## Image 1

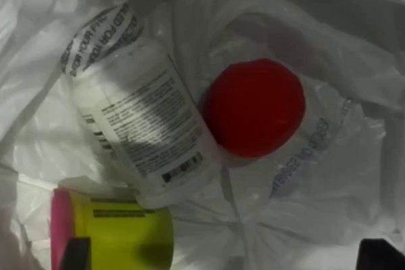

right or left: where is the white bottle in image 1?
Left
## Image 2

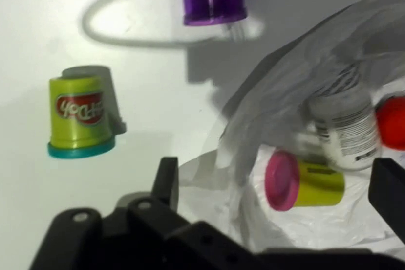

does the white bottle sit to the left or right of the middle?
Right
